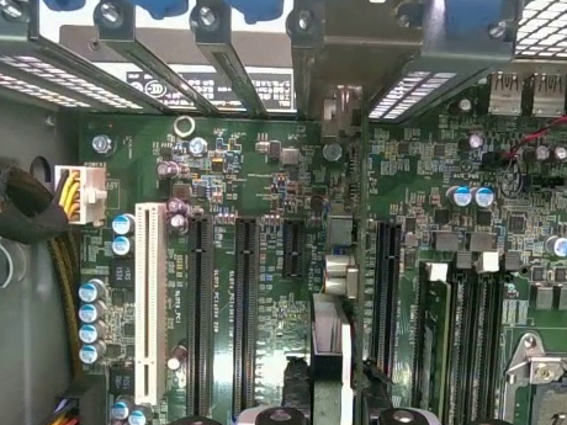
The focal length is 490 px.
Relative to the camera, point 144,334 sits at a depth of 20.8 cm.
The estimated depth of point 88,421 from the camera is 20.2 cm.
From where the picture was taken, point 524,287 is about 21.0 cm away.
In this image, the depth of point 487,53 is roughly 10.2 cm.
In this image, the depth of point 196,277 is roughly 21.6 cm.
